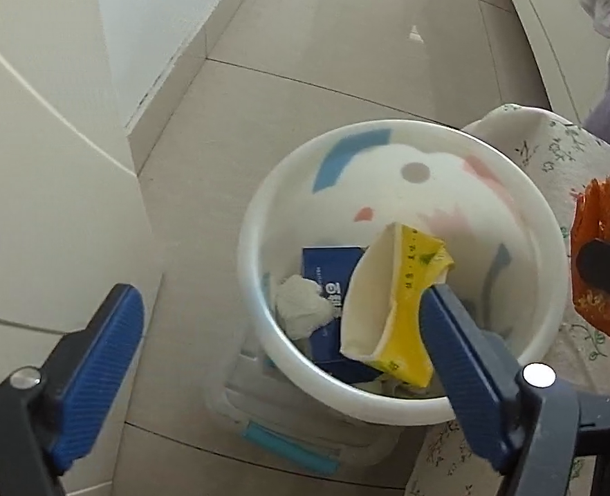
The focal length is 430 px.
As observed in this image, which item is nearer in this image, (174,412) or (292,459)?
(292,459)

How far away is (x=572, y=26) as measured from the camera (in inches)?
24.59

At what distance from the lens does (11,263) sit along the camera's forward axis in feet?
0.522

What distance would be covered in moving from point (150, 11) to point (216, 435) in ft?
1.646

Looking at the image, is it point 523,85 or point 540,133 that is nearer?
point 540,133

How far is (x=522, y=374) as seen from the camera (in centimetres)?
7.5

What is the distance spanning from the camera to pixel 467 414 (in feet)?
0.262

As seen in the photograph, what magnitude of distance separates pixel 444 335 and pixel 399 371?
16.9 cm

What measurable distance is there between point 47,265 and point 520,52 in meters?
1.096

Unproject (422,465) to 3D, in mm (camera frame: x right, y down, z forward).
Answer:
(91, 172, 292)

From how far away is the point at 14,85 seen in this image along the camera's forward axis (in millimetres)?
130

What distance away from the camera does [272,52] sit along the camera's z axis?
28.41 inches

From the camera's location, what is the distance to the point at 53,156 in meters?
0.179

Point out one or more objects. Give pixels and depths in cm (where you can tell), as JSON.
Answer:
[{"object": "clear container", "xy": [284, 417]}, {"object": "white trash bin", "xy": [256, 230], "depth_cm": 22.8}, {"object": "blue box", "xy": [326, 272], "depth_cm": 31.1}, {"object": "white crumpled tissue", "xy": [301, 303], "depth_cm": 29.1}]

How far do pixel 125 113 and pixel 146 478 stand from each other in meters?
0.435

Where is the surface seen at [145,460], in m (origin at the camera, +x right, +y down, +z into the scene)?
(-0.169, 0.242, 0.407)

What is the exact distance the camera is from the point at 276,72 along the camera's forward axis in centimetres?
69.8

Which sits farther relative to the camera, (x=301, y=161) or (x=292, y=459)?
(x=292, y=459)
